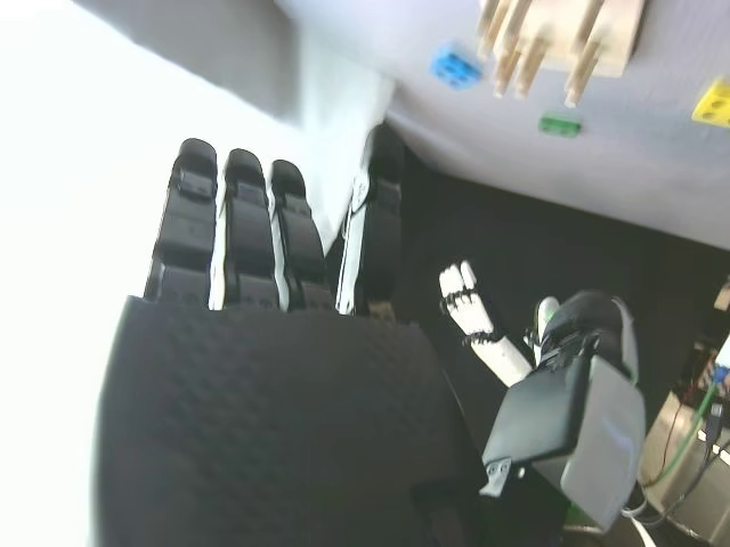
Tell me if the spot at (x=540, y=22) is beyond 700 mm from the camera. (yes/no)
no
Please tell me the depth of the spot at (x=18, y=339) as seen from the camera. No need to be exact. Tell me briefly.
395 mm.
Compare the depth of the spot at (x=467, y=207) and the spot at (x=441, y=88). Which is farther? Answer in a sentence.
It's the spot at (x=467, y=207).
Depth estimate for the spot at (x=310, y=70), please. No need to be exact. Answer in a sentence.
It's about 496 mm away.
depth check: the spot at (x=200, y=70) beyond the spot at (x=552, y=59)? (yes/no)
yes
Give the 3D distance separating the spot at (x=540, y=22) and the spot at (x=18, y=339). No need to be exact. Answer in a sentence.
It's about 580 mm.
